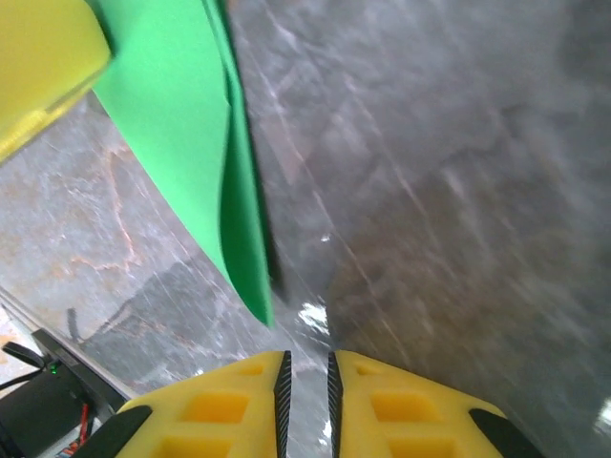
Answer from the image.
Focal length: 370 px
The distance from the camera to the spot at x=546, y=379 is 0.061m.
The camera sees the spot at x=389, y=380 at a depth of 0.073m.
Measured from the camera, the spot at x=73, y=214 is 0.172m away.
